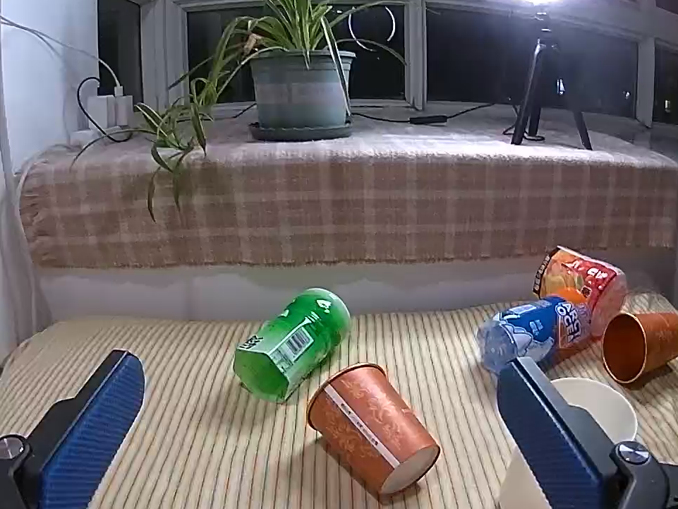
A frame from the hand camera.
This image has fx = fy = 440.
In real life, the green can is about 13 centimetres long.
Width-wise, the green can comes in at 6 centimetres.
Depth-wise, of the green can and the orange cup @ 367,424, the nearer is the orange cup.
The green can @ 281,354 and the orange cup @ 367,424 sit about 11 centimetres from each other.
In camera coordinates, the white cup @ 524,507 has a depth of 22 centimetres.
